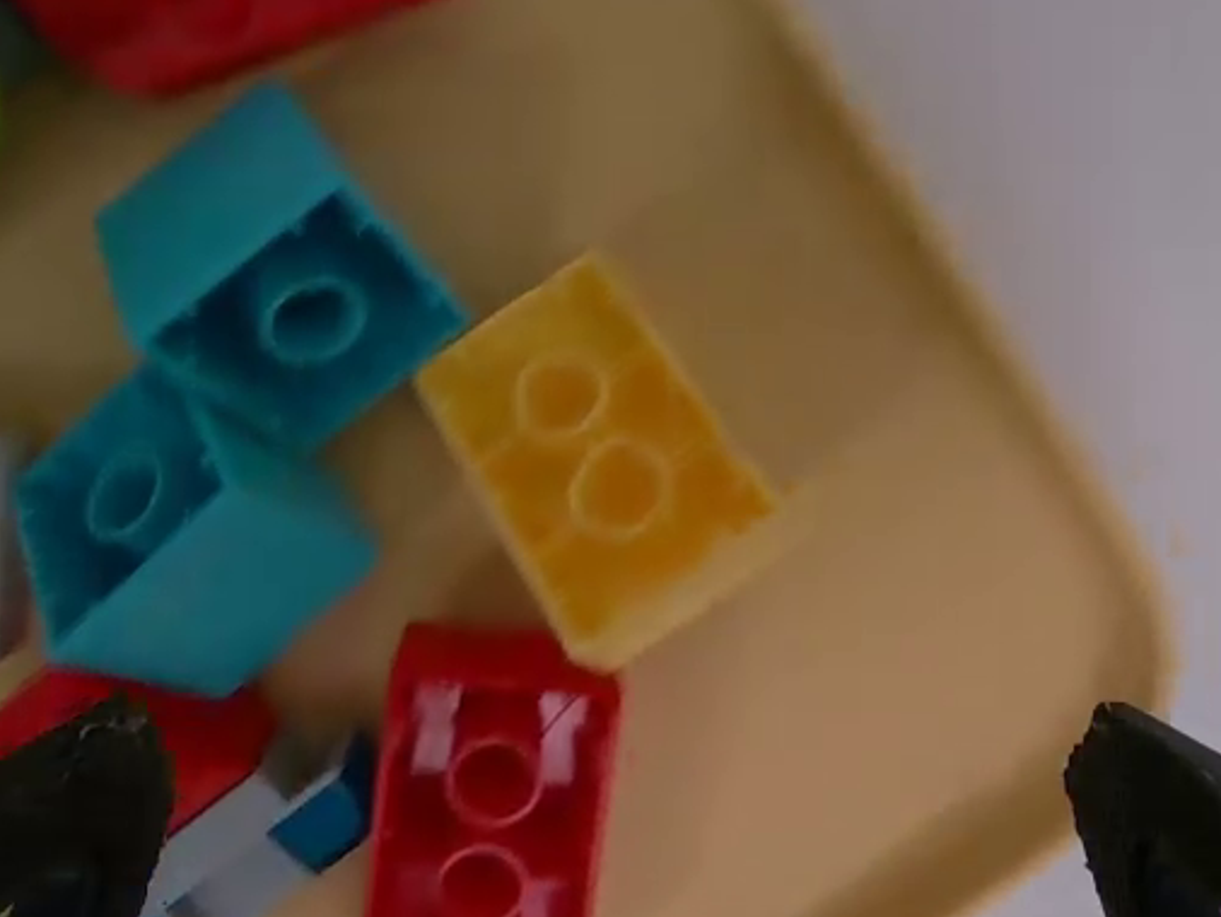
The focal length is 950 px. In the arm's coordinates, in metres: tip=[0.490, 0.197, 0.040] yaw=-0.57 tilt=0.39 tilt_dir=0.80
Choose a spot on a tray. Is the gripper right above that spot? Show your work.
Tray: pixel (845, 746)
Where the gripper would land: (602, 677)
Error right in the image ≈ 0.043 m
Error up in the image ≈ -0.027 m
Image right, in the arm's axes = (cos(yaw), sin(yaw)) = (cos(-0.57), sin(-0.57)) = (0.842, -0.540)
Image up, in the arm's axes = (-sin(yaw), cos(yaw)) = (0.540, 0.842)
Move = error right × image right + error up × image up = 0.043 × (0.842, -0.540) + (-0.027) × (0.540, 0.842) = (0.022, -0.046) m
Goal = tip + move = (0.490, 0.197) + (0.022, -0.046) = (0.512, 0.151) m
Length of the move = √(0.022² + (-0.046)²) = 0.051 m
Lined up (within 0.02 m)? 0.051 ≥ 0.02, so no
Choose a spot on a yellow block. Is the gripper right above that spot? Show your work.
Yellow block: pixel (626, 505)
Where the gripper would land: (602, 677)
Error right in the image ≈ 0.004 m
Error up in the image ≈ 0.020 m
Image right, in the arm's axes = (cos(yaw), sin(yaw)) = (cos(-0.57), sin(-0.57)) = (0.842, -0.540)
Image up, in the arm's axes = (-sin(yaw), cos(yaw)) = (0.540, 0.842)
Move = error right × image right + error up × image up = 0.004 × (0.842, -0.540) + 0.020 × (0.540, 0.842) = (0.014, 0.015) m
Goal = tip + move = (0.490, 0.197) + (0.014, 0.015) = (0.504, 0.212) m
Length of the move = √(0.014² + 0.015²) = 0.021 m
Lined up (within 0.02 m)? 0.021 ≥ 0.02, so no
